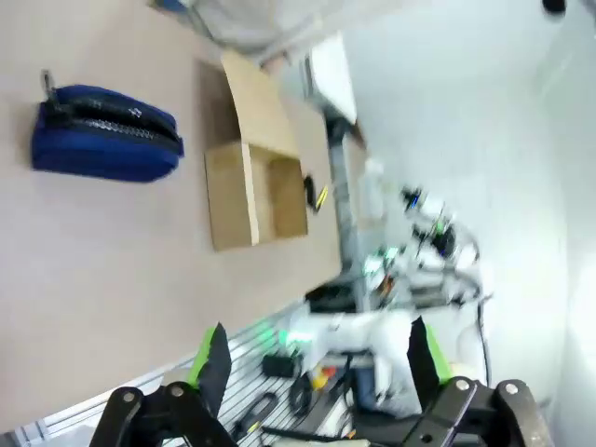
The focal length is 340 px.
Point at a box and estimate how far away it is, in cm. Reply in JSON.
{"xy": [240, 169], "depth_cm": 56.9}
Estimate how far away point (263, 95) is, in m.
0.683
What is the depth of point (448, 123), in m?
3.137
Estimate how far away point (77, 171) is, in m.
0.350
